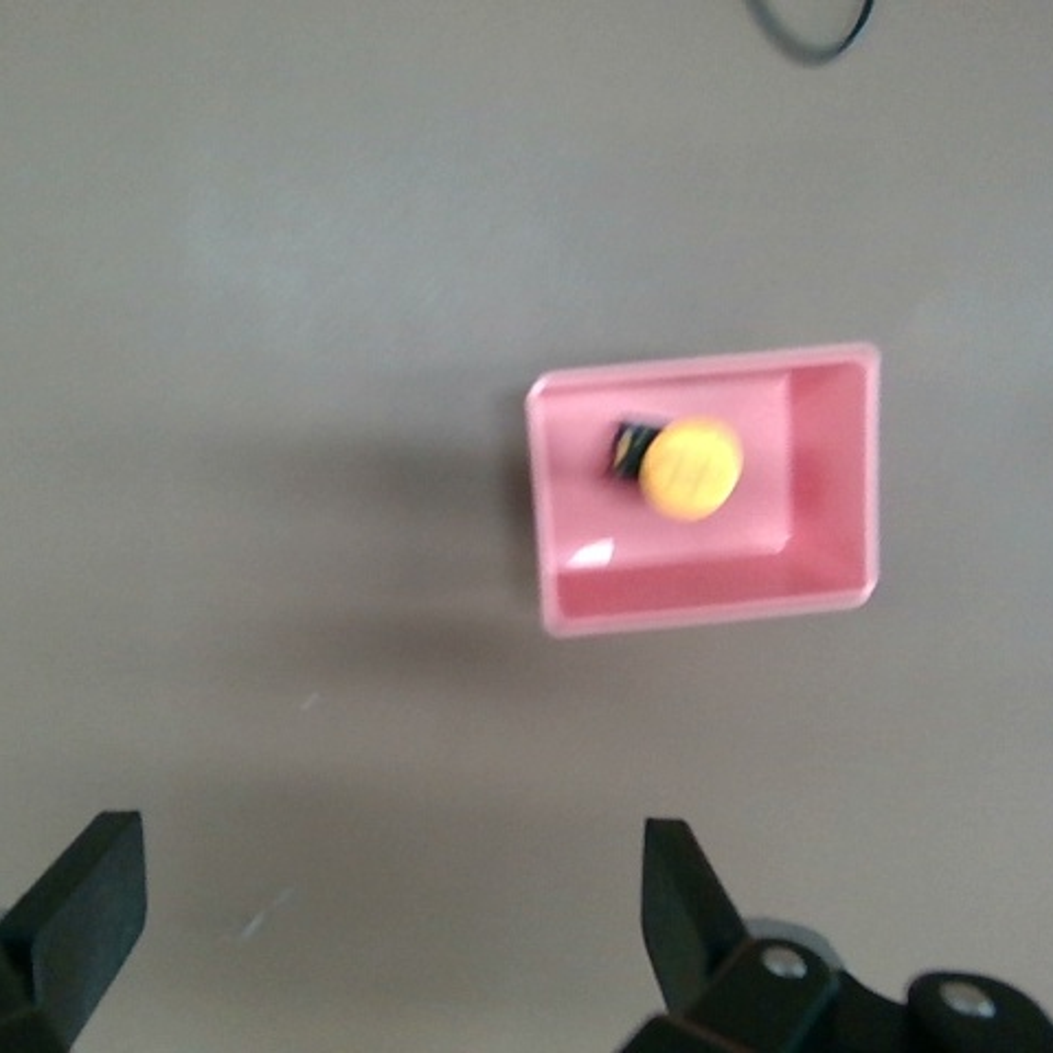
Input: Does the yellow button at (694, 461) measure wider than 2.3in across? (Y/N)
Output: N
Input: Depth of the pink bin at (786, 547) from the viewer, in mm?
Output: approx. 430mm
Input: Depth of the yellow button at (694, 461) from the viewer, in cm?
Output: approx. 34.2cm
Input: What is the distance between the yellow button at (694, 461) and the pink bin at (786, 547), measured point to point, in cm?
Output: approx. 11.9cm
